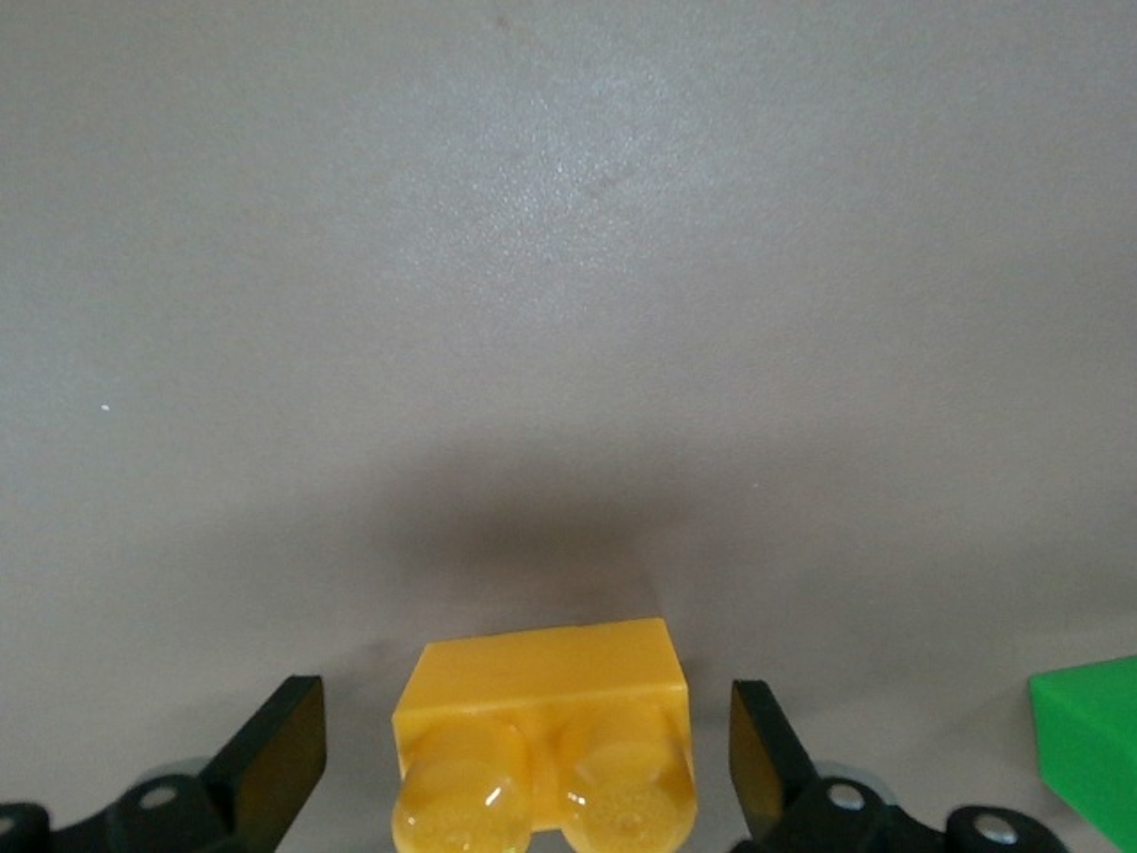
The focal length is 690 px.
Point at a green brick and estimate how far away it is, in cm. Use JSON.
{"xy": [1084, 702], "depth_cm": 16.8}
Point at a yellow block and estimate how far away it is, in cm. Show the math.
Position in the image: (555, 727)
Edges: (397, 735), (690, 735)
Span in the image = 690 - 397 = 293 px
True span ≈ 5.9 cm
Depth = focal length × true span / span in the image = 690 × 5.9 / 293 = 13.9 cm
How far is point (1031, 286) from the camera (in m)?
0.170
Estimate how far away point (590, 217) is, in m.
0.166
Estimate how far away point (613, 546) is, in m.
0.175
